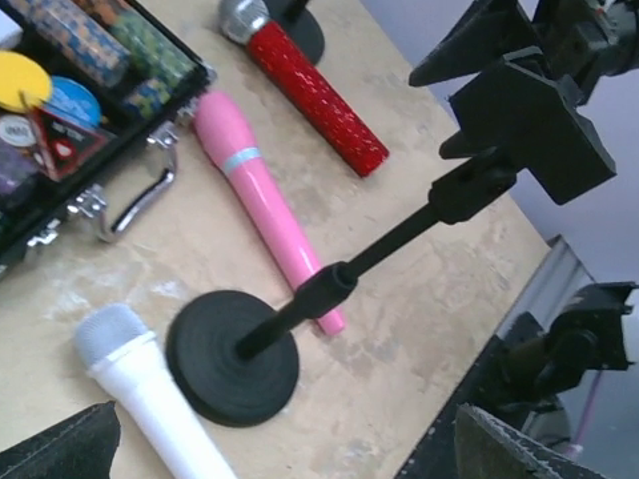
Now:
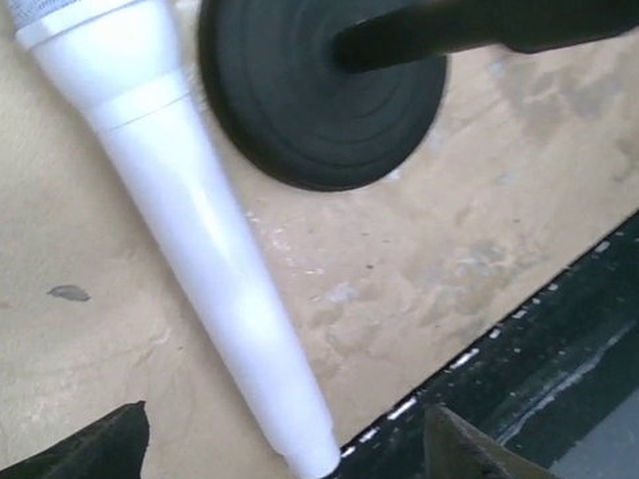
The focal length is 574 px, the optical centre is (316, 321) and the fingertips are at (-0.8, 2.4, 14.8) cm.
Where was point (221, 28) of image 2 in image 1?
[178, 350]
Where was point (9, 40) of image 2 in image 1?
[77, 378]
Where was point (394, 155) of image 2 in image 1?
[281, 397]
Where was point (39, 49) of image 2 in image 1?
[101, 372]
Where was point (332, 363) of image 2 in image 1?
out of view
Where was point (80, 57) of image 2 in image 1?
[120, 371]
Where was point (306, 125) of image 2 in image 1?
[232, 390]
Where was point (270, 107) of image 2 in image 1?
[210, 384]
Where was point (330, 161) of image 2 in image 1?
[247, 405]
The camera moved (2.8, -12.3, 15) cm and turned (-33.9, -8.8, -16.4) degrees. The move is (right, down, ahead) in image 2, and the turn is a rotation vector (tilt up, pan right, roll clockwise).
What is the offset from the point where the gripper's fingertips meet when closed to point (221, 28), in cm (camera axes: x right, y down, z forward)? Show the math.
Same point in image 1: (178, 350)
Lens distortion: small
Corrected for the turn = (178, 350) rotated by (33.9, 8.8, 16.4) degrees = (306, -52)
Shift in x = 306 − 221 = 85 px
Pixels from centre = 306 − 316 = -10 px
Depth = (focal length × move right − pixels from centre × move ahead) ÷ shift = (574 × 2.8 − (-10) × 15) ÷ 85 = (1607.2 − (-150)) ÷ 85 = 1757.2 ÷ 85 = 20.7 cm
Right of the camera ≈ -3.5 cm
Down from the camera ≈ -10.7 cm
Offset = (right, down, depth) − fingertips = (-3.5, -10.7, 20.7) − (-0.8, 2.4, 14.8) = (-2.7, -13.1, 5.9) cm
Is that point where the fingertips would close? no
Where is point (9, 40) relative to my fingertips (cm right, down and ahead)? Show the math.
Same point in image 1: (77, 378)
Lens distortion: small
Corrected for the turn = (77, 378) rotated by (33.9, 8.8, 16.4) degrees = (193, -46)
Shift in x = 193 − 9 = 184 px
Pixels from centre = 193 − 316 = -123 px
Depth = (focal length × move right − pixels from centre × move ahead) ÷ shift = (574 × 2.8 − (-123) × 15) ÷ 184 = (1607.2 − (-1845)) ÷ 184 = 3452.2 ÷ 184 = 18.8 cm
Right of the camera ≈ -10.2 cm
Down from the camera ≈ -9.3 cm
Offset = (right, down, depth) − fingertips = (-10.2, -9.3, 18.8) − (-0.8, 2.4, 14.8) = (-9.4, -11.7, 4.0) cm
Is that point where the fingertips would close? no
